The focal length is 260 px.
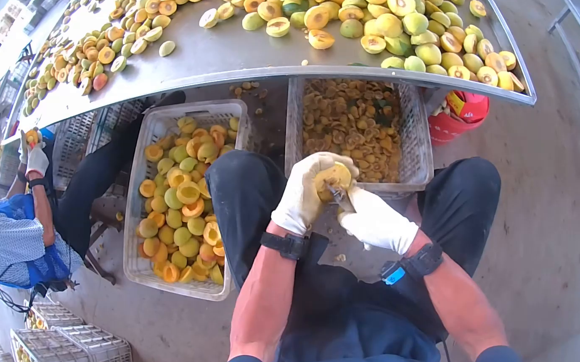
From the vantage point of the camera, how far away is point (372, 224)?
1.158 ft

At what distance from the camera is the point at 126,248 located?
62.7 cm

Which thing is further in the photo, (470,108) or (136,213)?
(136,213)

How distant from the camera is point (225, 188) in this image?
0.391m

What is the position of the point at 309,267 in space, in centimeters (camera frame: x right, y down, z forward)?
(3.2, 14.6, 42.2)

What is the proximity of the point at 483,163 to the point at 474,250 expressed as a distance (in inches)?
6.06

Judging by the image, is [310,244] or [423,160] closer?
[310,244]

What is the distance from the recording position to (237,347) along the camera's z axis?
0.305m

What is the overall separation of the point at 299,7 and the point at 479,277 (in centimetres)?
103.9

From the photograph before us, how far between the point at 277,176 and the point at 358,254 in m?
0.490

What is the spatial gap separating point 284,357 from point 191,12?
3.079 ft

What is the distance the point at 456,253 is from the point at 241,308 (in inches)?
14.12

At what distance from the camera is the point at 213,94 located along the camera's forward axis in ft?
3.328

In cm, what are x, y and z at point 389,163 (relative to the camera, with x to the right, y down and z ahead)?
(31.3, -5.8, 77.4)

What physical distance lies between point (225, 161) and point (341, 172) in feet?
0.610

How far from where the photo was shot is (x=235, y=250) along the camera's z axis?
0.397 m

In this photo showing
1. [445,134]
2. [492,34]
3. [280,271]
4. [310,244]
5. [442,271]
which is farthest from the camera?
[445,134]

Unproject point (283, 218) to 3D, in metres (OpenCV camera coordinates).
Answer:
(-0.010, 0.055, 0.377)

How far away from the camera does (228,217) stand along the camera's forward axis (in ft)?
1.289

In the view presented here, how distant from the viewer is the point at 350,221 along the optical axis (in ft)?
1.230

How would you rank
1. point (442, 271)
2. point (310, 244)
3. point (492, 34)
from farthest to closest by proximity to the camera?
point (492, 34) → point (310, 244) → point (442, 271)

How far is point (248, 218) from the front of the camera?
15.16 inches

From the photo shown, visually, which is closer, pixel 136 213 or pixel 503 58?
pixel 503 58
